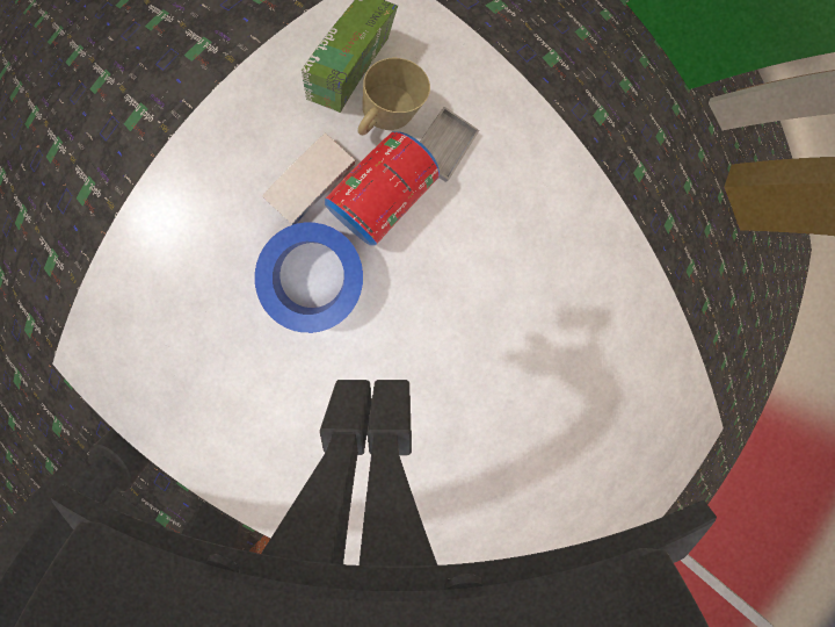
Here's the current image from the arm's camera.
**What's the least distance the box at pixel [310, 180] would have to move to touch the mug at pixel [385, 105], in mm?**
24 millimetres

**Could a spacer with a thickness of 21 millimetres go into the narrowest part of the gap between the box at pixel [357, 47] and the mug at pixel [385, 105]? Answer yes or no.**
no

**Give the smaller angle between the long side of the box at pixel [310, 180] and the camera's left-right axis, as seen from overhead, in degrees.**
46 degrees

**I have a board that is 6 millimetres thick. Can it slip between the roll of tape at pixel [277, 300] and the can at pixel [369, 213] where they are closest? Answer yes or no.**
yes

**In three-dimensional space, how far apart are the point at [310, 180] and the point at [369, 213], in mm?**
92 millimetres

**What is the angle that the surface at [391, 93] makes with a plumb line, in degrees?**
90 degrees

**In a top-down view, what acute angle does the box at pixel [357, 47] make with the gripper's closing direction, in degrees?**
65 degrees

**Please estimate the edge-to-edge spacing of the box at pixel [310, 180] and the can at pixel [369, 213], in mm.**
11 millimetres

